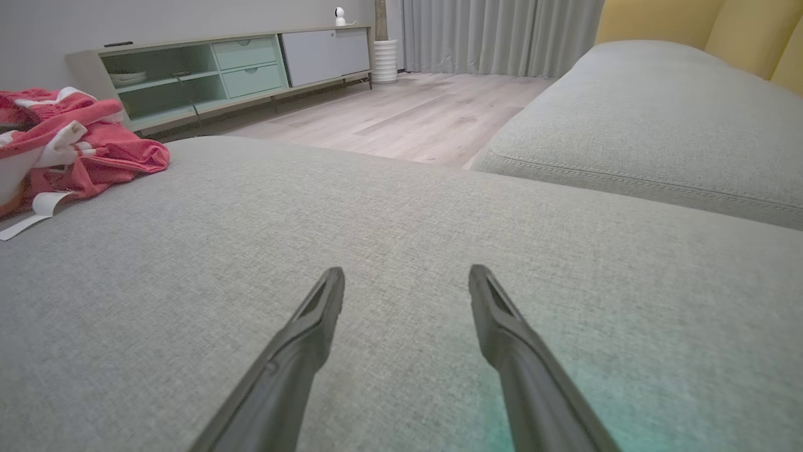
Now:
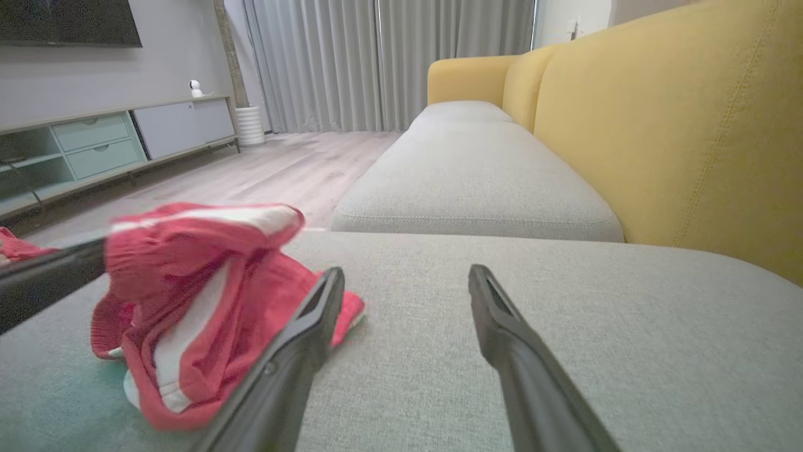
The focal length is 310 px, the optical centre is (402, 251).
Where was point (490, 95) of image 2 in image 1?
[689, 36]
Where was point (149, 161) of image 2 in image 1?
[290, 87]
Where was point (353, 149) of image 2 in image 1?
[489, 93]
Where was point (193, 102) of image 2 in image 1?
[336, 30]
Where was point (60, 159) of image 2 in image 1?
[217, 77]
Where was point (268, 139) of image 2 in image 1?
[400, 77]
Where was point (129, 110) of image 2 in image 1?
[278, 34]
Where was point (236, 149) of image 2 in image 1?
[368, 86]
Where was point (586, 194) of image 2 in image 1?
out of view
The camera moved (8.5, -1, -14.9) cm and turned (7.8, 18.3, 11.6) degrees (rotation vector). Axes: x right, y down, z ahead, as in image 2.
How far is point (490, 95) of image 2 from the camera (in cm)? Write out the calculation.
In image 1: (689, 36)
Lens distortion: too large to triangulate
Depth by eye ≈ 242.7 cm
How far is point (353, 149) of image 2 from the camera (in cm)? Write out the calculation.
In image 1: (489, 93)
Lens distortion: small
Corrected for the turn = (489, 93) rotated by (-7.8, -18.3, -11.6) degrees = (360, 142)
Parallax in x = 360 - 353 = 7 px, too small to triangulate
Depth by eye ≈ 273.1 cm
